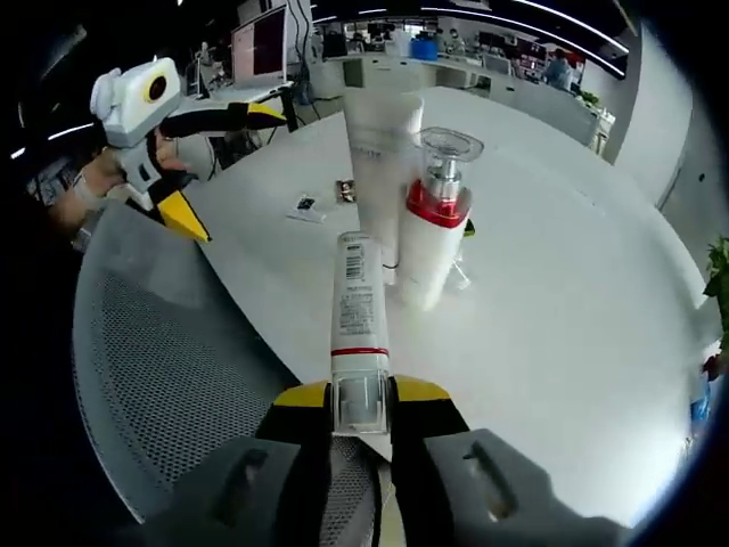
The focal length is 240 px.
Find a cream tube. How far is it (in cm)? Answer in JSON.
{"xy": [360, 353], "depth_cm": 10.8}
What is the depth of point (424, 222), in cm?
14.2
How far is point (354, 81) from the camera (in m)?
2.832
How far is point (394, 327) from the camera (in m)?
0.225
